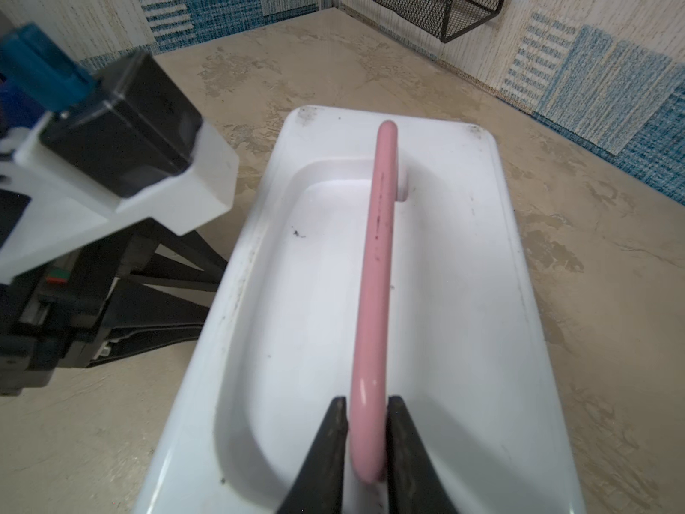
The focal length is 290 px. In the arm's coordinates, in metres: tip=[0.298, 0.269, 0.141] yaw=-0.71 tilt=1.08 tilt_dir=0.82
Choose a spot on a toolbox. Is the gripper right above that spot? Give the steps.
Toolbox: at (463, 312)
Spot straight below the gripper: (364, 418)
Error right in the image: about 0.041 m
Error up in the image: about 0.037 m
Image right, in the arm's axes = (cos(yaw), sin(yaw)) = (cos(-0.71), sin(-0.71)) = (0.758, -0.652)
Image up, in the arm's axes = (-sin(yaw), cos(yaw)) = (0.652, 0.758)
Move = error right * image right + error up * image up = 0.041 * (0.758, -0.652) + 0.037 * (0.652, 0.758) = (0.055, 0.001) m
Target = tip + move = (0.298, 0.269) + (0.055, 0.001) = (0.353, 0.270) m
Length of the move = sqrt(0.055^2 + 0.001^2) = 0.055 m
Lined up (within 0.02 m)? 0.055 >= 0.02, so no
